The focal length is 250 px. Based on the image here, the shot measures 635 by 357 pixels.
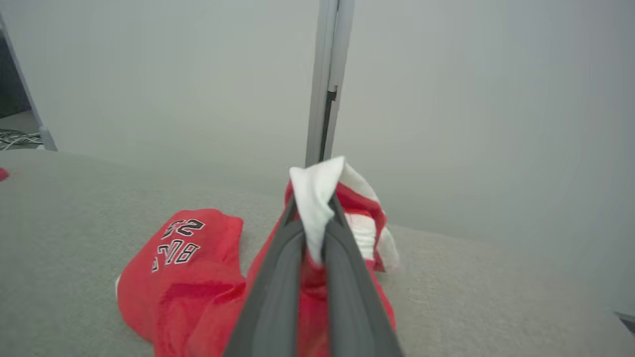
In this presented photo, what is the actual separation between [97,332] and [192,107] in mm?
566

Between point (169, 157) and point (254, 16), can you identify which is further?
point (169, 157)

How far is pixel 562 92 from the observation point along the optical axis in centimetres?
44.2

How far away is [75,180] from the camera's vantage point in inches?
14.66

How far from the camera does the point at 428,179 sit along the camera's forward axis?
58.3 centimetres

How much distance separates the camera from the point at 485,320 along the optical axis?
0.242m

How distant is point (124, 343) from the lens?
0.182 meters

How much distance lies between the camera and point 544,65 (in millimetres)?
432

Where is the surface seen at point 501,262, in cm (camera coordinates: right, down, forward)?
(25.8, 11.9, 32.6)

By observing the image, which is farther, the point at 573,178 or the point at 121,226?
the point at 573,178

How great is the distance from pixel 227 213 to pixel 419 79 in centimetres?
44.7

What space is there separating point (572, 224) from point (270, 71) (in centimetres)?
79.7

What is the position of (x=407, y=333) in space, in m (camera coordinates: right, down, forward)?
(0.086, 0.146, 0.219)

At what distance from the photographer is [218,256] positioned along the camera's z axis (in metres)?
0.245

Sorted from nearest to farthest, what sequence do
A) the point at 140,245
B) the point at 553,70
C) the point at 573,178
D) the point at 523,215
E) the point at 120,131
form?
the point at 140,245
the point at 553,70
the point at 573,178
the point at 523,215
the point at 120,131

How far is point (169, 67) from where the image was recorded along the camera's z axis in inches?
23.71

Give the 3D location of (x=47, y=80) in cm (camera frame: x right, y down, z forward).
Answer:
(-82.3, -29.4, 70.9)

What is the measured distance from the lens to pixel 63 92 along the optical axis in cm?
71.4

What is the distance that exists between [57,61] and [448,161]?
110.3 cm

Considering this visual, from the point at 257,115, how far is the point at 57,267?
462 millimetres

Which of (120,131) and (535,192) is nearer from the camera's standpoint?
(535,192)

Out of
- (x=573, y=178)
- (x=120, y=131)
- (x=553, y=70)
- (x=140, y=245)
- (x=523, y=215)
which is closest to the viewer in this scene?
(x=140, y=245)

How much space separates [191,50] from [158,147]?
1.031 ft
